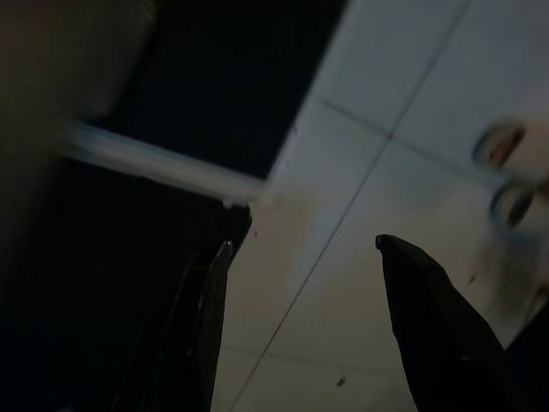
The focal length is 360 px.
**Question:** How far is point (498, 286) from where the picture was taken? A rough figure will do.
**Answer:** 967 mm

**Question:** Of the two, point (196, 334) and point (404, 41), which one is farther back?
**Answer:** point (404, 41)

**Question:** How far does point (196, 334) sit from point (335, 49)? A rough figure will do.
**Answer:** 590 mm

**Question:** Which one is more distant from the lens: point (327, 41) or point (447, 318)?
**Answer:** point (327, 41)

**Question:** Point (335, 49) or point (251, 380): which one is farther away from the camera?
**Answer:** point (251, 380)

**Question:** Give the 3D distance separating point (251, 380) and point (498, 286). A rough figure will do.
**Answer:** 696 mm

